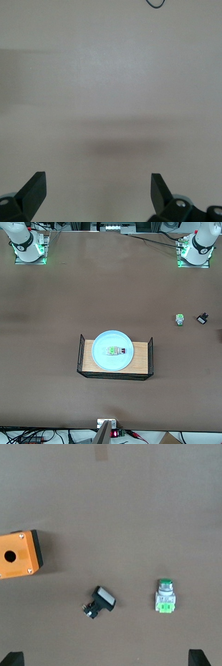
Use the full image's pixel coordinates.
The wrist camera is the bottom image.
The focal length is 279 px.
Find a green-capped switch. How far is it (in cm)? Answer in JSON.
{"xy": [165, 596], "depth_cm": 55.0}
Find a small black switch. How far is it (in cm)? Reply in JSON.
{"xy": [98, 602], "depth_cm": 54.2}
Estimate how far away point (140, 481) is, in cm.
53.2
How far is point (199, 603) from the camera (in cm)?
58.0
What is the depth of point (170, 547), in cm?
55.7
